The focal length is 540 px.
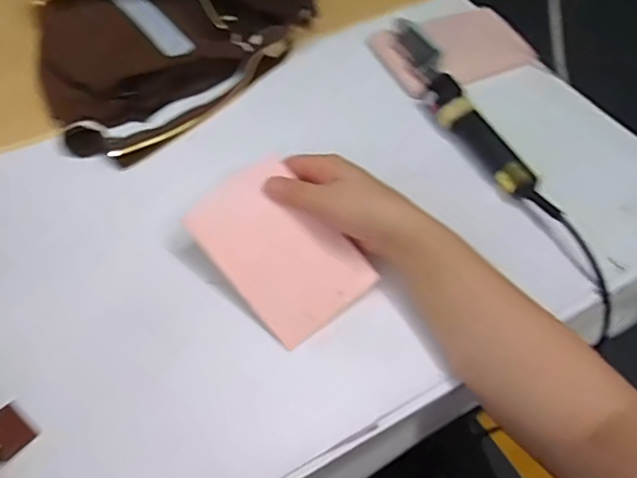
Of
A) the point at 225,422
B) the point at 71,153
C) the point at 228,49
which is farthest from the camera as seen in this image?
the point at 228,49

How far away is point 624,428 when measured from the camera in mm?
399

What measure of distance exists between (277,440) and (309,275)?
146mm

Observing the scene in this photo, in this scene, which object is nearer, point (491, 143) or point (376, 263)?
point (376, 263)

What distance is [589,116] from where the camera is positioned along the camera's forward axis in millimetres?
625

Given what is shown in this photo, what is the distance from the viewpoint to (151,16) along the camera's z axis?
0.611 metres

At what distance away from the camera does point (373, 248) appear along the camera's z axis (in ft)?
1.529

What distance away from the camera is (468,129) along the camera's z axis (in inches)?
22.80

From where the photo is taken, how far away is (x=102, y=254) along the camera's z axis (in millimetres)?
483

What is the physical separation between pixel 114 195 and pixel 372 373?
0.294m

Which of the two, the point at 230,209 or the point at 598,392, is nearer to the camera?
the point at 598,392

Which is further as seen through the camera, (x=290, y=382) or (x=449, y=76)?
(x=449, y=76)

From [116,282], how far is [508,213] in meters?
0.386

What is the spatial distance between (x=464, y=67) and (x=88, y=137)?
1.405 ft

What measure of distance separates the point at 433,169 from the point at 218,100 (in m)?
0.246

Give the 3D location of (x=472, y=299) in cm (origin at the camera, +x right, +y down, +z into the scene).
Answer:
(12.1, 4.8, 43.9)

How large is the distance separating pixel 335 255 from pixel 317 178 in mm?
69

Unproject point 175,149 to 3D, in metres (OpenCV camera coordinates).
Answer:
(-0.149, -0.093, 0.555)

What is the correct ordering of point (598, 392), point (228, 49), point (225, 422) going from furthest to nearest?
point (228, 49) → point (225, 422) → point (598, 392)

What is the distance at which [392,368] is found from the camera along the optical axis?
18.92 inches

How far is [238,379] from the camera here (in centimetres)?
48.2

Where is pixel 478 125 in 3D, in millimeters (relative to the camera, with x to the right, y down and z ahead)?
(165, -118, 577)

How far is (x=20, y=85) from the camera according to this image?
2.558ft
